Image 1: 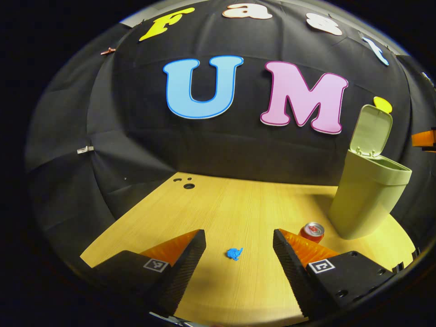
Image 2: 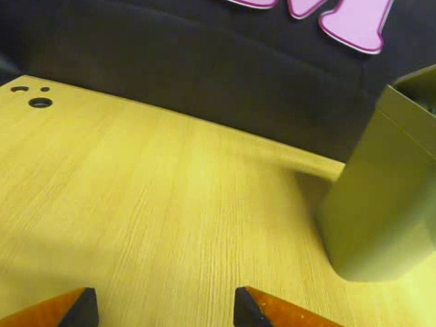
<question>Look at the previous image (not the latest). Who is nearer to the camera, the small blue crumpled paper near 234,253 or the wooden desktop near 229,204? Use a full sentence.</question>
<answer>Of the small blue crumpled paper near 234,253 and the wooden desktop near 229,204, the shallower in depth is the small blue crumpled paper.</answer>
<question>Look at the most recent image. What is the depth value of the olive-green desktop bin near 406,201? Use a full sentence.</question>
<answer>The olive-green desktop bin near 406,201 is at a depth of 12.6 inches.</answer>
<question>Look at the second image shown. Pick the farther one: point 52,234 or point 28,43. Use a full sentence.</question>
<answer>Given point 52,234 and point 28,43, the farther one from the lens is point 28,43.</answer>
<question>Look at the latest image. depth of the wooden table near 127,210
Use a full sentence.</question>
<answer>From the lens, the wooden table near 127,210 is about 15.2 inches away.</answer>
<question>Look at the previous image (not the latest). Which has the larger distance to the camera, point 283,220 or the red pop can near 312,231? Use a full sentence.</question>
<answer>Of point 283,220 and the red pop can near 312,231, the one with the larger depth is point 283,220.</answer>
